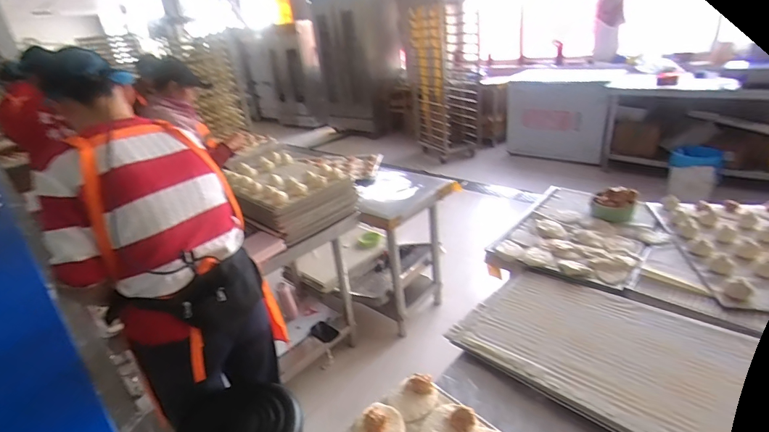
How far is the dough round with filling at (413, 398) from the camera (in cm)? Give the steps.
Edge pixels: (397, 410), (431, 377)
True size ≈ 9.5 cm
Size in pixels = √((431 − 397)² + (410 − 377)²) = 47 px
Focal length ≈ 400 px
Distance = focal length × true size / size in pixels = 400 × 9.5 / 47 = 80.9 cm
